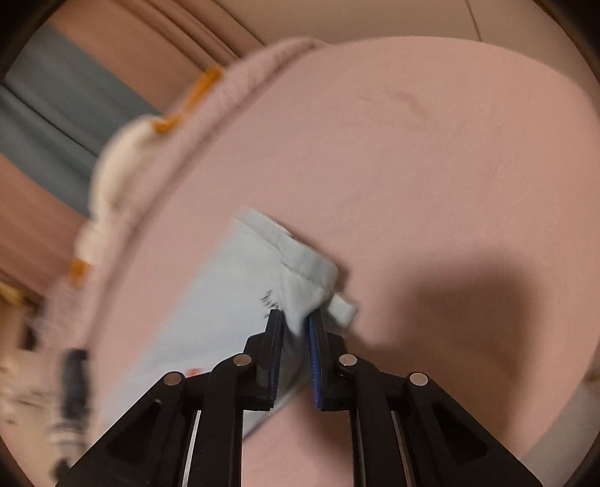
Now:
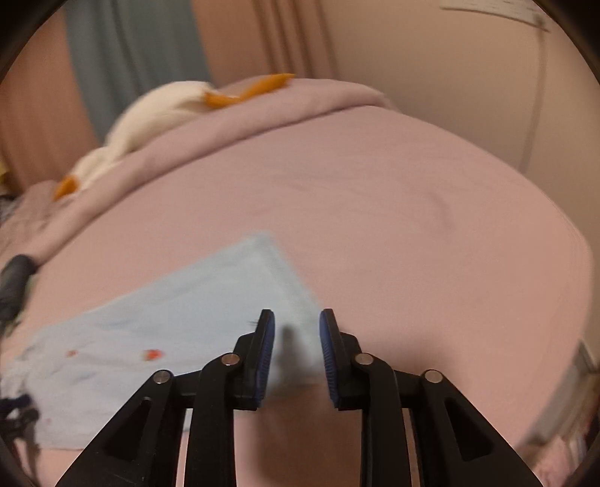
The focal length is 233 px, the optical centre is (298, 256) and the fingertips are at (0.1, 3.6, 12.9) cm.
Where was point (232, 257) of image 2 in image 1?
[228, 247]
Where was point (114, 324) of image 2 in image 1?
[154, 363]
